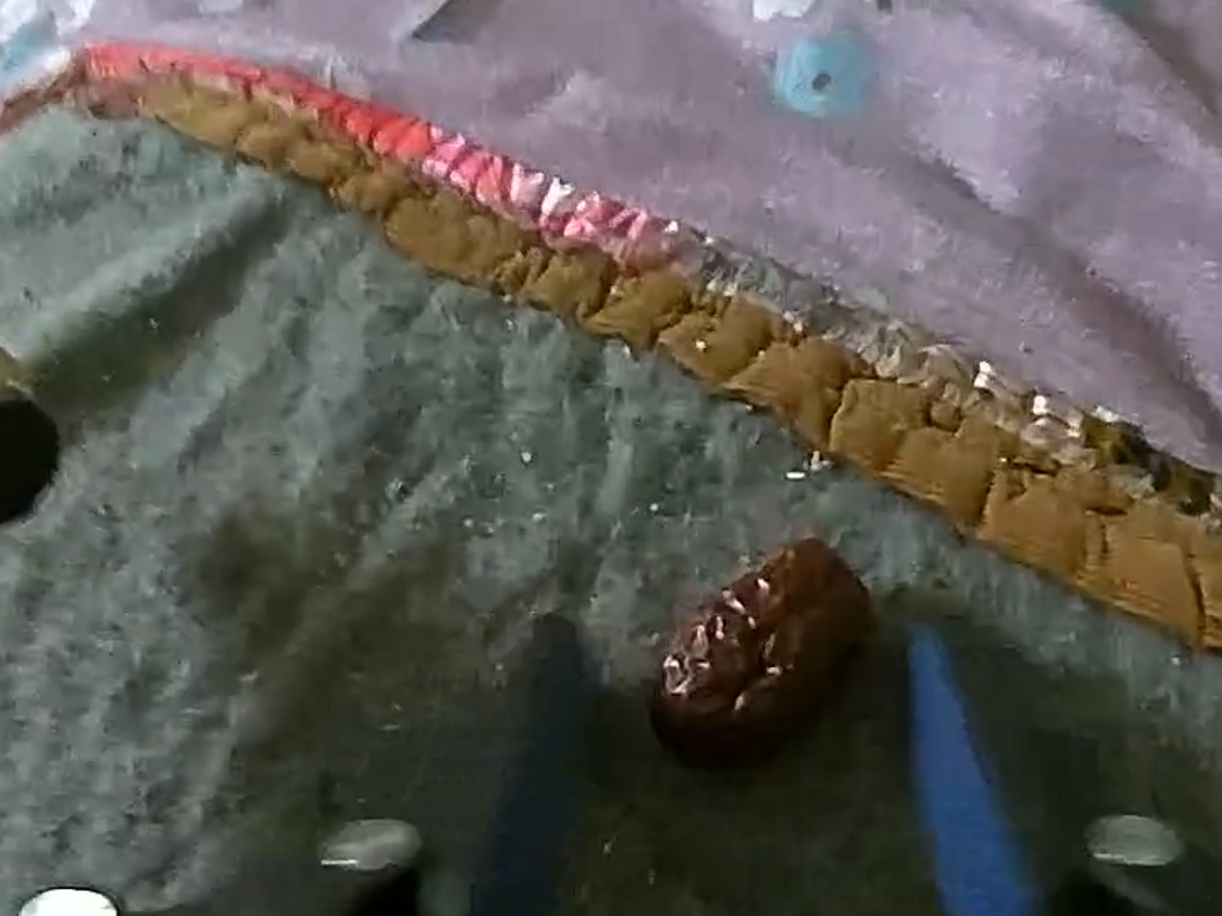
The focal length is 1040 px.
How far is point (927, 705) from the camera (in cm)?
10.8
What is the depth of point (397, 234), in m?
0.17
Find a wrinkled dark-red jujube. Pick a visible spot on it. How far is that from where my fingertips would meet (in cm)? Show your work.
Where the fingertips would meet: pixel (741, 671), depth ≈ 12.9 cm
Wrinkled dark-red jujube: pixel (765, 649), depth ≈ 11.4 cm
Forward = object depth − fingertip depth = 11.4 − 12.9 = -1.5 cm
Right of the fingertips ≈ 0.3 cm
Down from the fingertips ≈ -0.7 cm
Total distance = √(forward² + right² + down²) = √((-1.5)² + 0.3² + (-0.7)²) = 1.7 cm
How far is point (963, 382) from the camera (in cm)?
14.3
